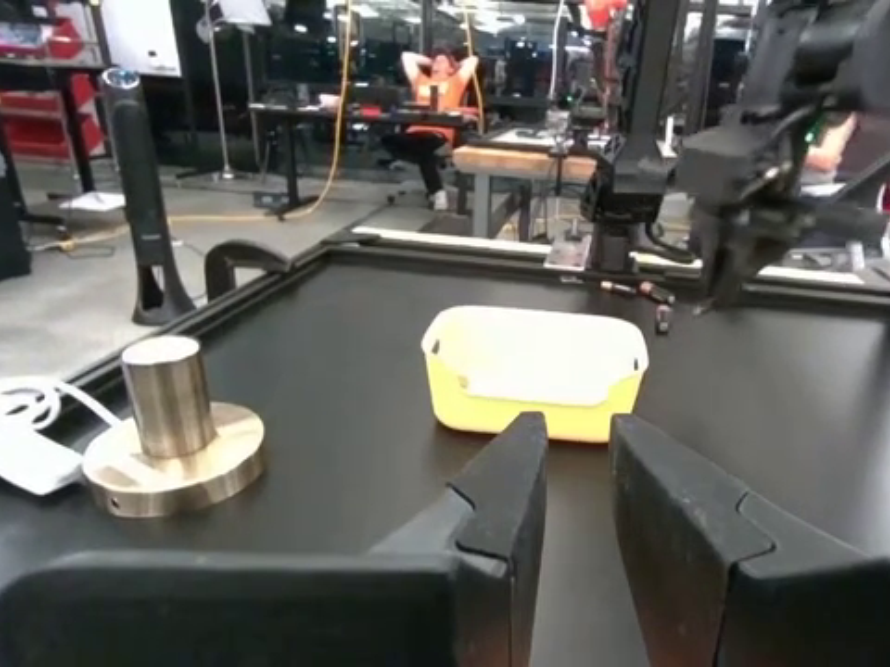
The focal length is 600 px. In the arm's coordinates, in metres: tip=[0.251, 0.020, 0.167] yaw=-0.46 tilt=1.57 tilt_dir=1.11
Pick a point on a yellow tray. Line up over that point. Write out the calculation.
Yellow tray: pixel (516, 360)
Going straight down, the gripper lands: below the image
Error right in the image ≈ -0.011 m
Error up in the image ≈ 0.412 m
Image right, in the arm's axes = (cos(yaw), sin(yaw)) = (cos(-0.46), sin(-0.46)) = (0.896, -0.444)
Image up, in the arm's axes = (-sin(yaw), cos(yaw)) = (0.444, 0.896)
Move = error right * image right + error up * image up = -0.011 * (0.896, -0.444) + 0.412 * (0.444, 0.896) = (0.173, 0.374) m
New position = tip + move = (0.251, 0.020) + (0.173, 0.374) = (0.424, 0.394) m
Distance to move = sqrt(0.173^2 + 0.374^2) = 0.412 m
Lined up to begin with (within 0.02 m)? 0.412 >= 0.02, so no
